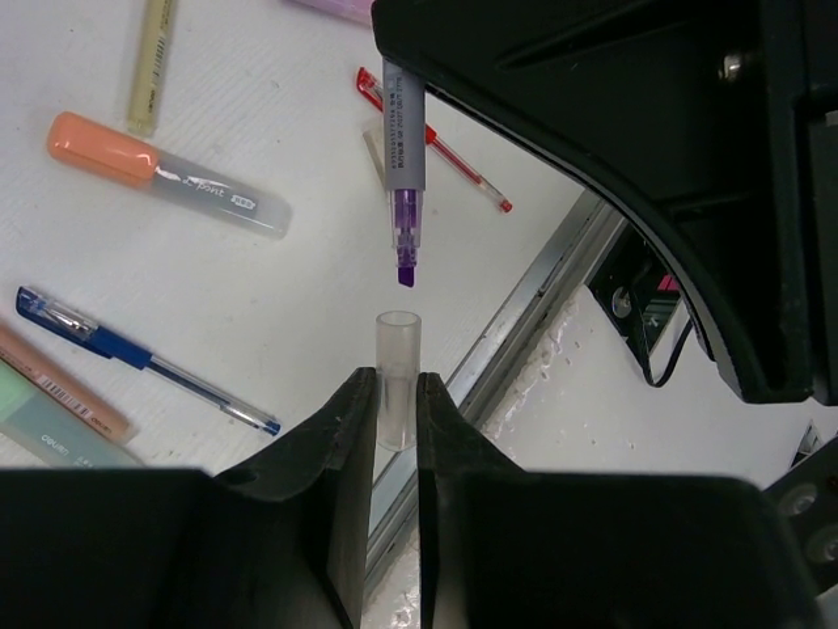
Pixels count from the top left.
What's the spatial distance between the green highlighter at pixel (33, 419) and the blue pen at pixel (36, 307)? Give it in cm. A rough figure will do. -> approx. 5 centimetres
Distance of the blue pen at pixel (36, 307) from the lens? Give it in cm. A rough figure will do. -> approx. 24 centimetres
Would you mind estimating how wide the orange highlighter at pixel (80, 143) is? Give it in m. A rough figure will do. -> approx. 0.02 metres
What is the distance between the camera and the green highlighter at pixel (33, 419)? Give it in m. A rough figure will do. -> approx. 0.23 metres
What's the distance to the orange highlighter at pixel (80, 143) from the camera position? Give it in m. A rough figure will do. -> approx. 0.24 metres
